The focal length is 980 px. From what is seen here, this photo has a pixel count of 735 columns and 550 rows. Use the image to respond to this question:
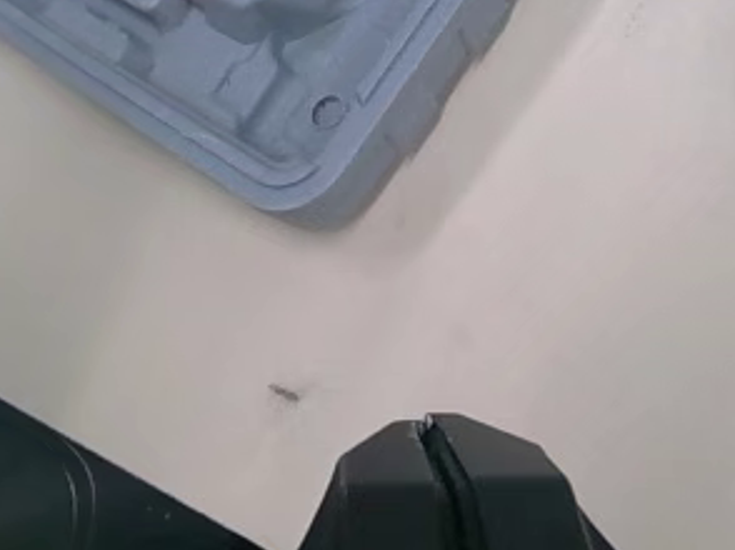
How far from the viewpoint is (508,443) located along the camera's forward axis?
86 mm

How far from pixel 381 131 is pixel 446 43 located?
23 mm

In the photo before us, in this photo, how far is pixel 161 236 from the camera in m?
0.235

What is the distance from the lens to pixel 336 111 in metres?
0.216

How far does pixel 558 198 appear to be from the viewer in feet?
0.680

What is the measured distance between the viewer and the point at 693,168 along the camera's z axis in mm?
200

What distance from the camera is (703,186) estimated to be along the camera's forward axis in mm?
199

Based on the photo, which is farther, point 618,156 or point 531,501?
point 618,156

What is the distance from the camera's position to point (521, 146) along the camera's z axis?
0.700ft

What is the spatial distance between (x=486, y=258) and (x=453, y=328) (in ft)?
0.054

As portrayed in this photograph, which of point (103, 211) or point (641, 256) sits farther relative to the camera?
point (103, 211)

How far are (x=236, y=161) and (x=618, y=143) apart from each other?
8.0cm

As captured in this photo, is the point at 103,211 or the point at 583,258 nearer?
the point at 583,258

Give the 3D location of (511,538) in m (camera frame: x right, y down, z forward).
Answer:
(0.010, 0.019, 0.069)

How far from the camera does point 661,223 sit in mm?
199

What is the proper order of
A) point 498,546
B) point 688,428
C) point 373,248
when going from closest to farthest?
1. point 498,546
2. point 688,428
3. point 373,248

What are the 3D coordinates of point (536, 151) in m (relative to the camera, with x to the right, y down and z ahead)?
(0.036, -0.026, 0.212)

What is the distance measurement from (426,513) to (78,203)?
0.195 meters

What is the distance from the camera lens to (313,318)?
0.709ft

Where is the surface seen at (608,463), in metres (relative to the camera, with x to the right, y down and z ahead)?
(0.047, 0.037, 0.188)

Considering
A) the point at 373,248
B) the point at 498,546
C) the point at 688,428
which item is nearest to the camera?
the point at 498,546

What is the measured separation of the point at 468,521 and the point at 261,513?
0.140 metres

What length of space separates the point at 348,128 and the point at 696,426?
0.090 m
